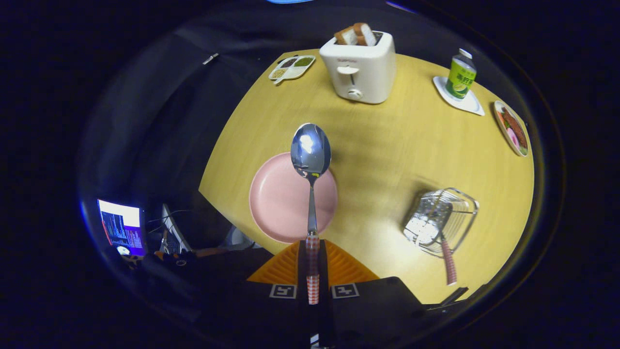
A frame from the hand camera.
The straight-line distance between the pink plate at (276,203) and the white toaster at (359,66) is 355 millimeters.
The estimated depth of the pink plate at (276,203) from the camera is 342 millimeters.
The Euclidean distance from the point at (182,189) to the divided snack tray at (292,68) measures 995 millimeters.
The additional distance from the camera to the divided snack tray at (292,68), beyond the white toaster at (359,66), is 233 millimeters.
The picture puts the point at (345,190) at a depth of 299 millimeters.
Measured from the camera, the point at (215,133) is 800 millimeters away.
